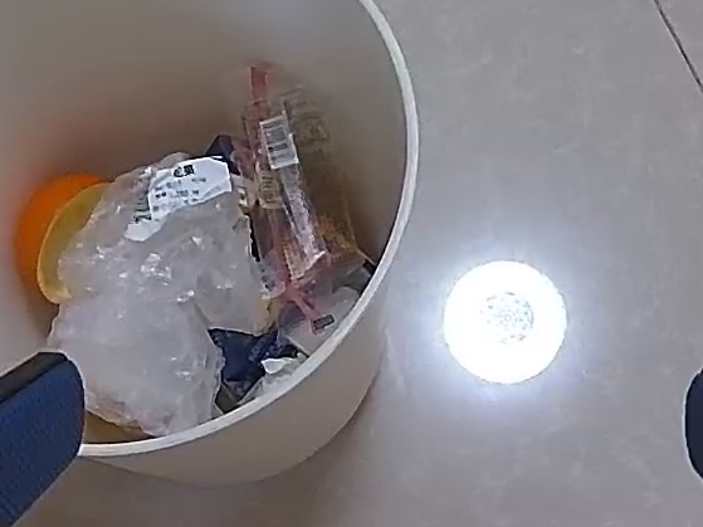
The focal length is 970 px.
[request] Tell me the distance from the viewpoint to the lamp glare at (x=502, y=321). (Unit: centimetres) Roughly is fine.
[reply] 57 centimetres
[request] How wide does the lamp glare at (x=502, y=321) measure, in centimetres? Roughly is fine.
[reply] 7 centimetres
